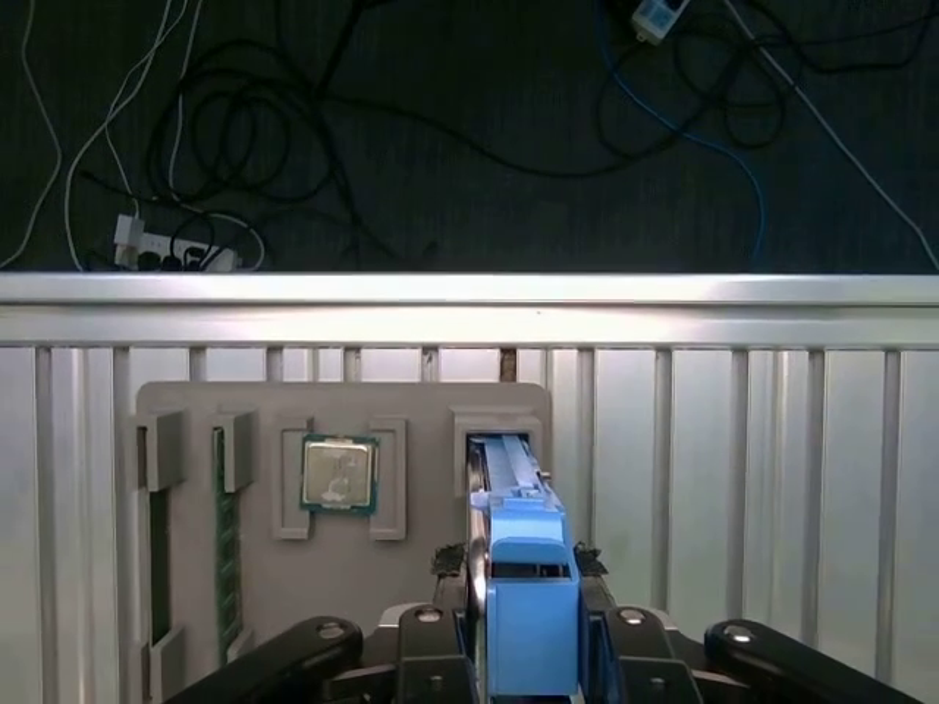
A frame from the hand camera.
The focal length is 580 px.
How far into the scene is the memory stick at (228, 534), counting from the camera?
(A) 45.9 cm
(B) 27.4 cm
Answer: (B) 27.4 cm
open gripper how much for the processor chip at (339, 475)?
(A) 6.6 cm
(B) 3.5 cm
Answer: (B) 3.5 cm
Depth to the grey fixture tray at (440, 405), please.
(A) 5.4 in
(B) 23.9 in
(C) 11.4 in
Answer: (C) 11.4 in
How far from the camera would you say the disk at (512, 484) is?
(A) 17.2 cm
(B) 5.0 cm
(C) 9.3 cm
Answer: (A) 17.2 cm
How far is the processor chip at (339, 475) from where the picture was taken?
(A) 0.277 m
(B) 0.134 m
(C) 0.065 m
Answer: (A) 0.277 m
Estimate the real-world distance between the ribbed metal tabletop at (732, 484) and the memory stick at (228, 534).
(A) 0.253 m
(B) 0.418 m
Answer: (A) 0.253 m
